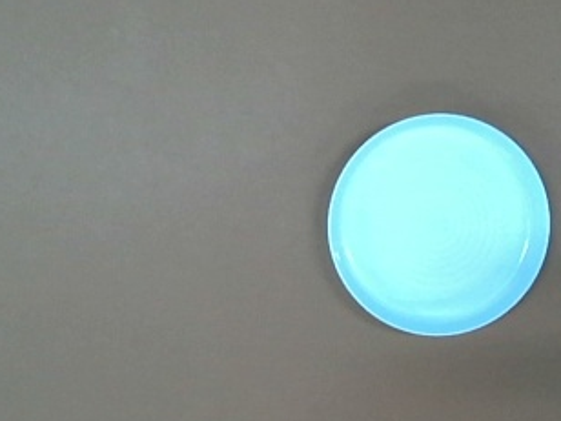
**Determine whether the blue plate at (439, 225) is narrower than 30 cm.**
Yes

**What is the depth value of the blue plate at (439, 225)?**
The depth is 0.605 m.

